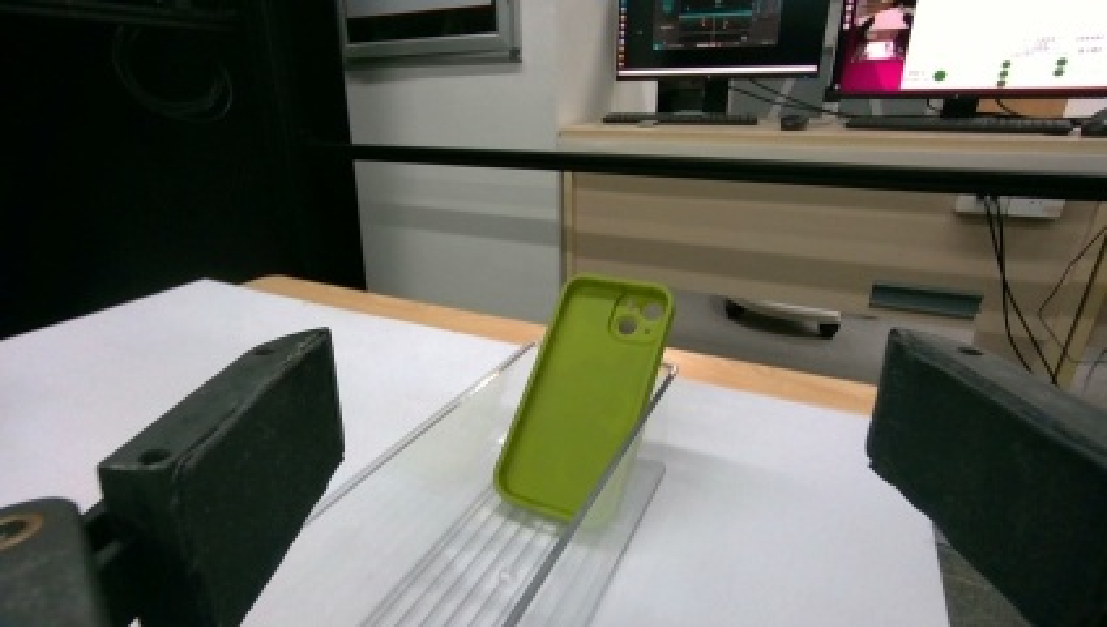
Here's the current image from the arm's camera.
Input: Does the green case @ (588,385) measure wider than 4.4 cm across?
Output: Yes.
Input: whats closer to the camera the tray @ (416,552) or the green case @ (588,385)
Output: The tray.
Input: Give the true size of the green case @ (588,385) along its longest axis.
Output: Around 15.2 cm.
